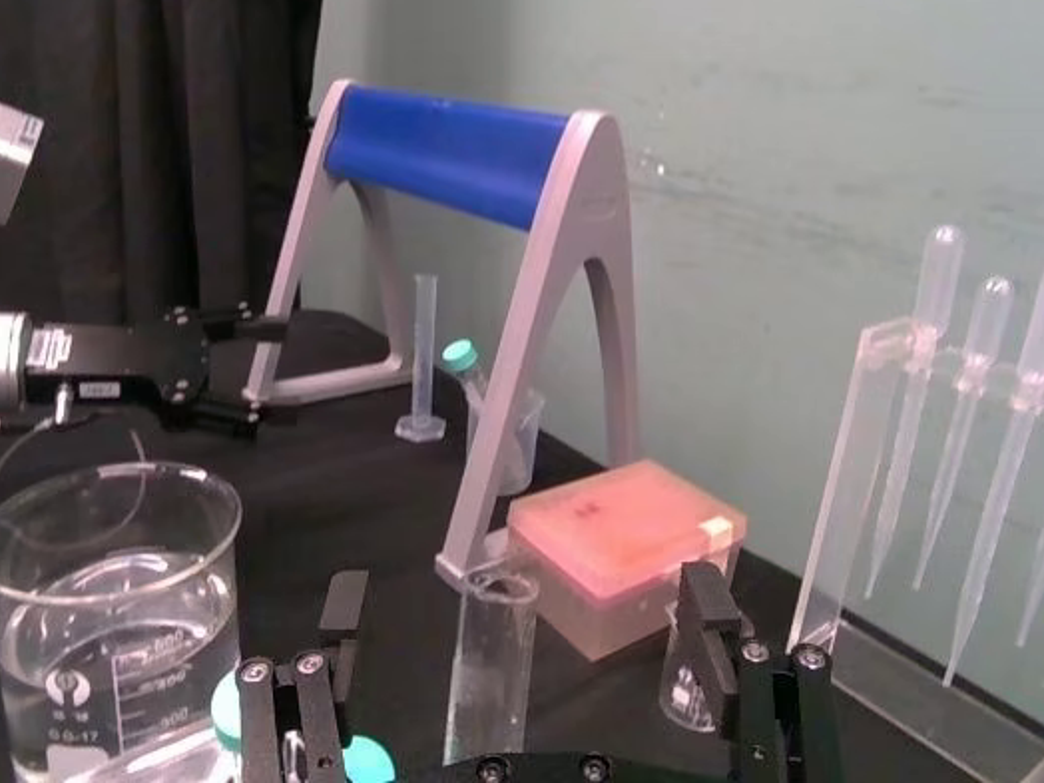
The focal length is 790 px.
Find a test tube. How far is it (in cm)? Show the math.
Position in the image: (489, 666)
Opposite edges: (452, 660), (531, 668)
Size in the image = √((531 - 452)² + (668 - 660)²) = 79 px
Physical size ≈ 1.9 cm
Depth = focal length × physical size / size in the image = 790 × 1.9 / 79 = 19.0 cm
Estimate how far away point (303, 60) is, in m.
1.212
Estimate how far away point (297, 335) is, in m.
0.847
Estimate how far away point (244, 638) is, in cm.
41.2
